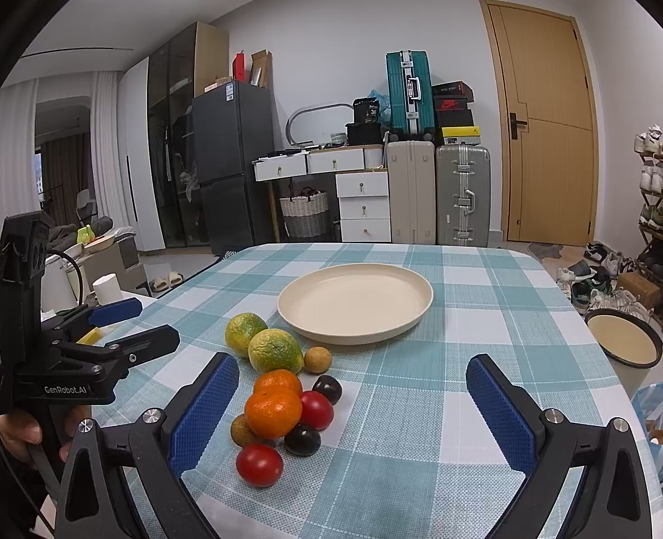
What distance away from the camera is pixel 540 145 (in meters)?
1.589

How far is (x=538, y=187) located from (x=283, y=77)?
2407 millimetres

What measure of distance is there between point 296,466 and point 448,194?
1.780m

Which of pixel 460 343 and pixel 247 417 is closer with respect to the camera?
pixel 247 417

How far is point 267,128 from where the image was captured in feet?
7.048

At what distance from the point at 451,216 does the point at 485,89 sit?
1.165 metres

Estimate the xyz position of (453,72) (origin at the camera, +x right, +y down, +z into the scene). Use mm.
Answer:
(917, -1573, 1612)

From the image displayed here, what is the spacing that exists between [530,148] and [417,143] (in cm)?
105.5

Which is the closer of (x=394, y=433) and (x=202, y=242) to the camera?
(x=394, y=433)

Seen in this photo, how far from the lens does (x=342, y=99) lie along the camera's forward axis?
6.479ft

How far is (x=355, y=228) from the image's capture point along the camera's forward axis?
1.970 meters

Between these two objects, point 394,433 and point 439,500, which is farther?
point 394,433

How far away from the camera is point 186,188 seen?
241.4 cm

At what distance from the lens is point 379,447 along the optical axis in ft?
0.561

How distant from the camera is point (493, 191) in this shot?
1905 mm

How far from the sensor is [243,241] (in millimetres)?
2246

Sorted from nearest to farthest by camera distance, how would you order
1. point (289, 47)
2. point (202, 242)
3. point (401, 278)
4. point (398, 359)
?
1. point (398, 359)
2. point (401, 278)
3. point (289, 47)
4. point (202, 242)

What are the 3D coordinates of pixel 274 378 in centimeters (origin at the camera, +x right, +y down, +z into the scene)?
(-4.7, 8.7, 20.7)

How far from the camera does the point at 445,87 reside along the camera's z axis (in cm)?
154.0

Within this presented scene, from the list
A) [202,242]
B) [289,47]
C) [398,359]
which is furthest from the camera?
[202,242]

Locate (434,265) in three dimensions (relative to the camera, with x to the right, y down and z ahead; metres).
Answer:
(0.189, -0.007, 0.485)

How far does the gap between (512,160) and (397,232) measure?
45.85 inches

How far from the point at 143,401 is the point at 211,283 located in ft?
1.070
